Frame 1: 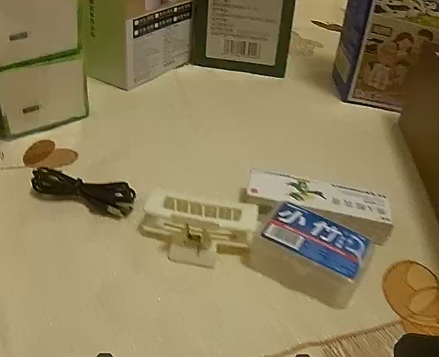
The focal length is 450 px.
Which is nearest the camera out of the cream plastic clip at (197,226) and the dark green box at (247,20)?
cream plastic clip
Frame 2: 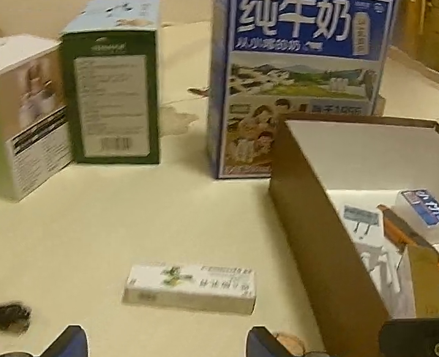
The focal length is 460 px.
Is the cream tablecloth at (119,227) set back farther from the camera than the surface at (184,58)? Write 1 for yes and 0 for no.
0
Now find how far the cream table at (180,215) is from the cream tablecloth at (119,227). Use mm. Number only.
79
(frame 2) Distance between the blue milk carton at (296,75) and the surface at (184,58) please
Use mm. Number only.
550
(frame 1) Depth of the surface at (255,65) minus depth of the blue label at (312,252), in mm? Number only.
289
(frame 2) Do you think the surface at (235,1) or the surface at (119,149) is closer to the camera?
surface at (235,1)
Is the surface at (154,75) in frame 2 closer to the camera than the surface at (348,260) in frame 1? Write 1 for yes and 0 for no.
0
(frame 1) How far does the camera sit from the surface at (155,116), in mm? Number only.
500
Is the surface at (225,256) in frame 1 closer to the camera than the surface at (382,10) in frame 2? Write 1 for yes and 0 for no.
1
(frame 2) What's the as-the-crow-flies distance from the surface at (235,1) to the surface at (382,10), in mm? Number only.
195
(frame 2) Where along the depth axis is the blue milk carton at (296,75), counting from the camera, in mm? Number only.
576
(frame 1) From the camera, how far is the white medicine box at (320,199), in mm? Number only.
368
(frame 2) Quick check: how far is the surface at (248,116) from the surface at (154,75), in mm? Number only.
135
